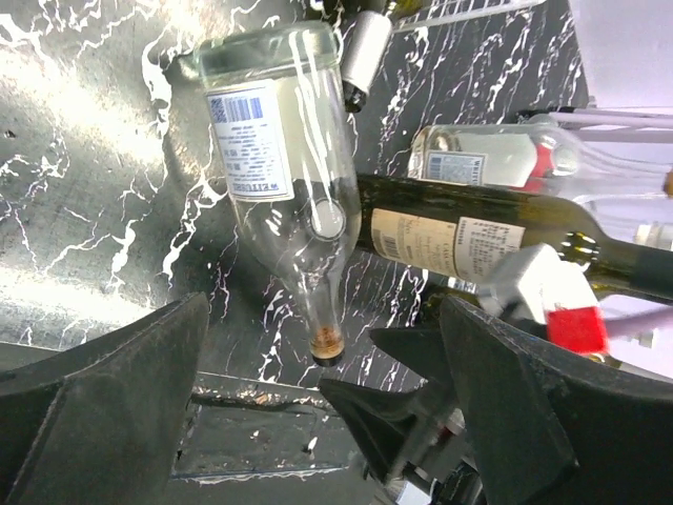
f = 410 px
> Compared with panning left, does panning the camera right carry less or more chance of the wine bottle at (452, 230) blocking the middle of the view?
more
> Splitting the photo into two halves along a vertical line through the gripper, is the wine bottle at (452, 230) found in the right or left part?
right
